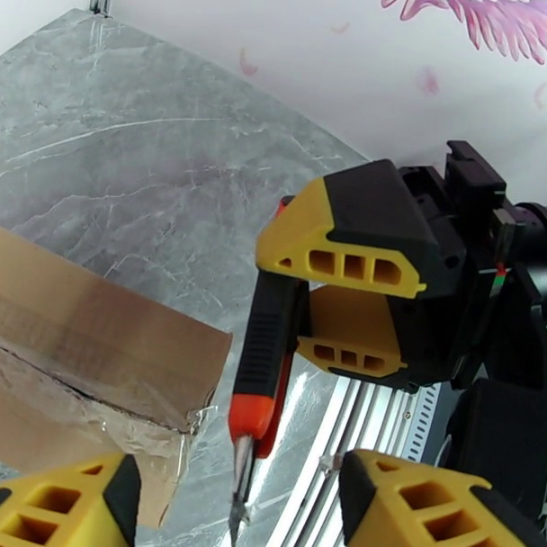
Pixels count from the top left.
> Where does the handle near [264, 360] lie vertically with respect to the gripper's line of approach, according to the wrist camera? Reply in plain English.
Approximately 6 millimeters up.
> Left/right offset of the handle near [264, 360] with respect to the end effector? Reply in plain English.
5 millimeters to the right, more or less.
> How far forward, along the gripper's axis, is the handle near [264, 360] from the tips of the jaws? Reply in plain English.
38 millimeters.
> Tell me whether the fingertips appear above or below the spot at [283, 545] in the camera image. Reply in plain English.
In the camera image, the fingertips are above the spot at [283, 545].
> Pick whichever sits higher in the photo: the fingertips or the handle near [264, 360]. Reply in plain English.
In the photo, the handle near [264, 360] appears higher than the fingertips.
